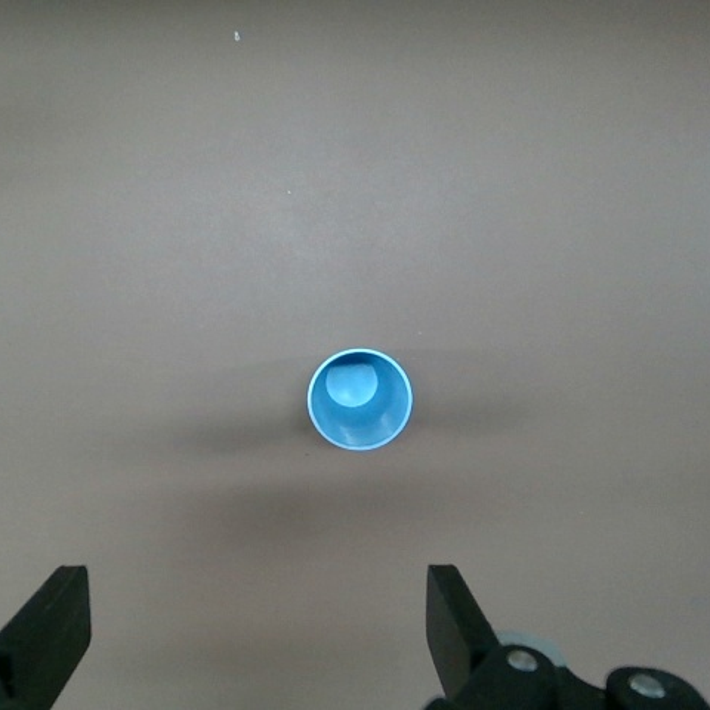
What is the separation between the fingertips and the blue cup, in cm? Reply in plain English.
The blue cup is located 37.5 cm from the end effector's fingertips.
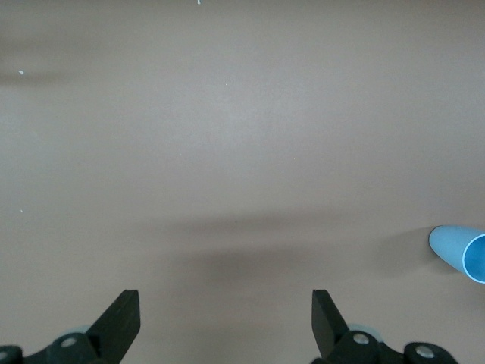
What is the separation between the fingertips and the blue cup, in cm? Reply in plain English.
The blue cup is located 44.9 cm from the end effector's fingertips.
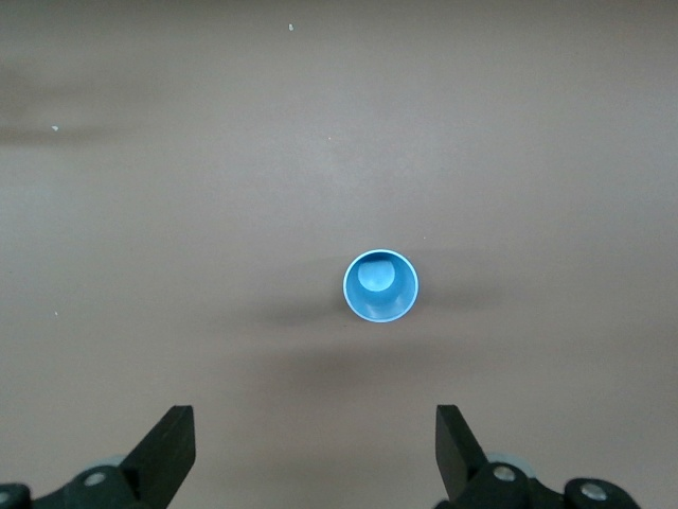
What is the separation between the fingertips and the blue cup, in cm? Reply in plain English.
The blue cup is located 37.5 cm from the end effector's fingertips.
